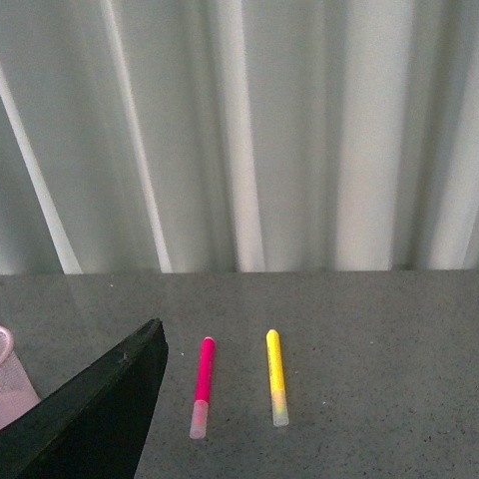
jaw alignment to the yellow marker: Left: 2.7 cm / down: 28.4 cm
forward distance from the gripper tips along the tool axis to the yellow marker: 25.9 cm
